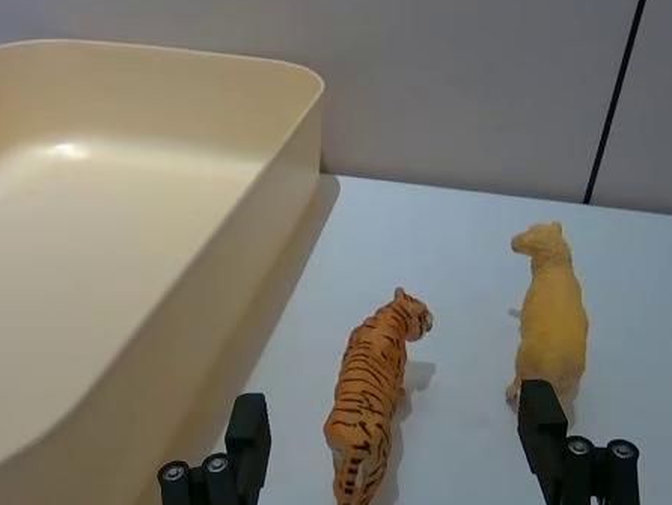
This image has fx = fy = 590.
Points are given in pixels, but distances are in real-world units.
Query: how far between the spot at pixel (659, 300) and the spot at pixel (89, 371)
Roughly is fine.
Result: approx 13in
Query: distance camera the spot at pixel (89, 371)
Roughly is fine.
Result: About 12in.
Query: What's the depth to the spot at pixel (110, 85)? Roughly is fine.
Result: Approximately 17in.
Query: Does the spot at pixel (338, 492) lie beyond 6in of the camera? Answer yes or no.
Result: yes
Query: What depth does the camera see the spot at pixel (543, 148) at? Roughly is fine.
Result: I'd estimate 16in.
Query: distance from camera to the spot at pixel (659, 300)? Roughly is fine.
Result: It's about 13in away.
